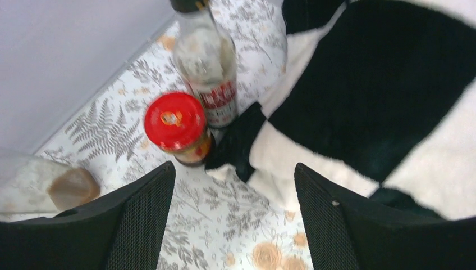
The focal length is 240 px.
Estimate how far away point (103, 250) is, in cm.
7.0
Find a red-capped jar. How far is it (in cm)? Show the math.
Position in the image: (177, 131)
Edges: (164, 151), (199, 102)
Span in pixels = sqrt((199 - 164)**2 + (151 - 102)**2) = 60 px
True span ~ 6.3 cm
Depth = focal length * true span / span in pixels = 240 * 6.3 / 60 = 25.2 cm
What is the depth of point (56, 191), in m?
0.29
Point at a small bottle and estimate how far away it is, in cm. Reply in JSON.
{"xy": [204, 50], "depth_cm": 21.9}
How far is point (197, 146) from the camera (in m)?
0.28
